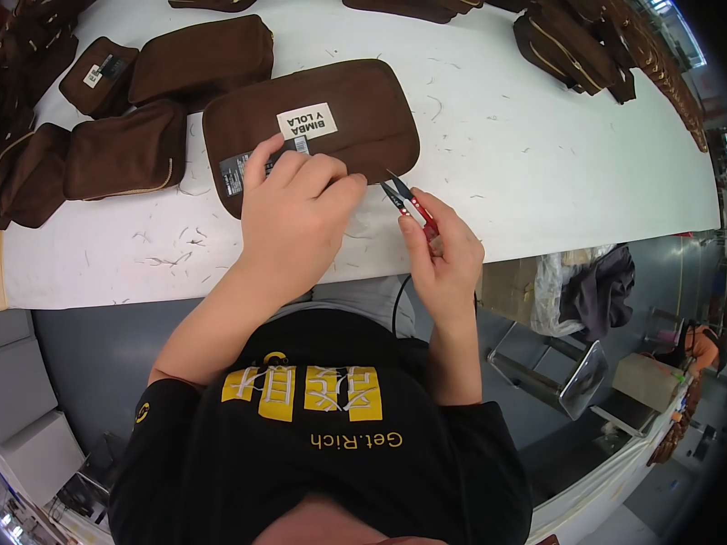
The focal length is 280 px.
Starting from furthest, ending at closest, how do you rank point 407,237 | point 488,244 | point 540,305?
point 540,305 → point 488,244 → point 407,237

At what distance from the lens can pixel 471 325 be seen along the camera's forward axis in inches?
11.79

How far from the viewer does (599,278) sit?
541mm

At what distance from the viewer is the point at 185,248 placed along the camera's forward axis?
0.968ft

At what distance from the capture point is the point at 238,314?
0.227 m

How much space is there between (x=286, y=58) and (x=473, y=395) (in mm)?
536

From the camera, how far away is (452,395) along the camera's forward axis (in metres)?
0.324

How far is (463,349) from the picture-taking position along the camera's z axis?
306 millimetres

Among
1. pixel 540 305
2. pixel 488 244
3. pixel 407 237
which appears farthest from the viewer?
pixel 540 305

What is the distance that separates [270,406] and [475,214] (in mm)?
331

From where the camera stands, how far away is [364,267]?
0.329m

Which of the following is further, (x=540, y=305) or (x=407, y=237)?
(x=540, y=305)

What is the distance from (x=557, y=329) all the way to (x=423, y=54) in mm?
597

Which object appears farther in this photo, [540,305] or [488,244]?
[540,305]

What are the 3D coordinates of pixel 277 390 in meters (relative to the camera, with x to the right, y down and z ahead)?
(-0.080, 0.113, 0.240)

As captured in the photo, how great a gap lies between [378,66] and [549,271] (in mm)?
514

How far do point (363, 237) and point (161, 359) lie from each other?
291mm

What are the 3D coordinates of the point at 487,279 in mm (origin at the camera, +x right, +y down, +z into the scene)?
(375, 21, 790)

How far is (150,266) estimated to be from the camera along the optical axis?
0.943 ft

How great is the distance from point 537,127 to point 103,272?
723 mm

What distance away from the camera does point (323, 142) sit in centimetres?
23.3

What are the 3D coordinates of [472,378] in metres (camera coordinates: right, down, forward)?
(0.147, 0.140, 0.336)
